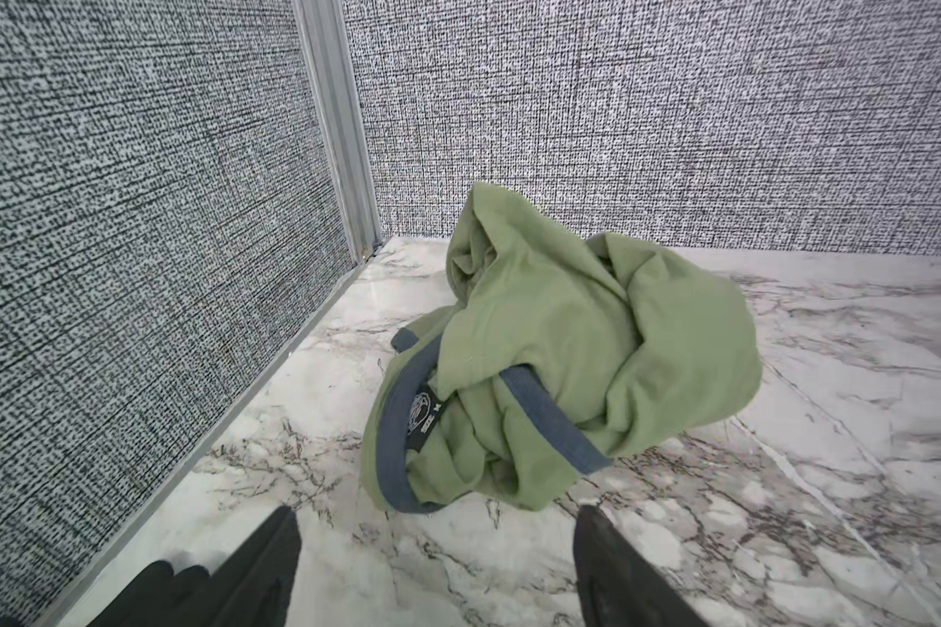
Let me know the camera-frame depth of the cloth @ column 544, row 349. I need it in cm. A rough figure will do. It's roughly 18 centimeters from the lens.
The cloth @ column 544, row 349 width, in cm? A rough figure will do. My estimate is 20 centimeters.
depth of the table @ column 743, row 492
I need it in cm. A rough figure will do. About 21 centimeters.
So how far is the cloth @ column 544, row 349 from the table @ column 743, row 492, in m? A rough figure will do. Around 0.14 meters.
